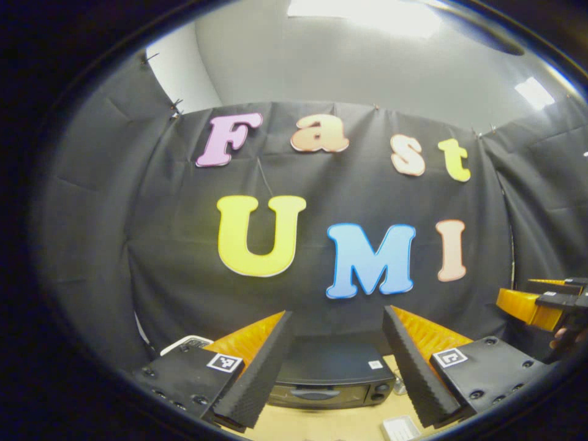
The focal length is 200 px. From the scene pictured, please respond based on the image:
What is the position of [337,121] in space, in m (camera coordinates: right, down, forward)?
(0.191, -0.555, 0.834)

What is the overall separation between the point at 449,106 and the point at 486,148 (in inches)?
53.70

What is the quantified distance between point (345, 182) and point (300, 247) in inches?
13.63

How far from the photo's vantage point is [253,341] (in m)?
0.10

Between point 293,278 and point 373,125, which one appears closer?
point 293,278

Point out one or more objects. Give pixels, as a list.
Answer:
- wooden table (319, 424)
- electric oven (331, 383)

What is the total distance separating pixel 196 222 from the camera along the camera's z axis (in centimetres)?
75.5

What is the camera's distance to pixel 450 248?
67.9 cm

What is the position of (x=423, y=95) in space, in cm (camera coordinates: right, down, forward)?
(135.4, -166.7, 141.3)

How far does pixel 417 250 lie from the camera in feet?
2.30

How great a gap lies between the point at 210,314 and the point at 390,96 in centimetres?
270.5

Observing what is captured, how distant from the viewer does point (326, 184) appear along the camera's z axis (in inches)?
30.49

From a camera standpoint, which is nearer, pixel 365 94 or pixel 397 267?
pixel 397 267

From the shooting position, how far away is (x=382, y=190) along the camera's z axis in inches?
29.75

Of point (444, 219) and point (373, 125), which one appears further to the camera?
point (373, 125)

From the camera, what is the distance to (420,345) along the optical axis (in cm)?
6.8

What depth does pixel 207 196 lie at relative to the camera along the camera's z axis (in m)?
0.78

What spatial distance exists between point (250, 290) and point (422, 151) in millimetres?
1092
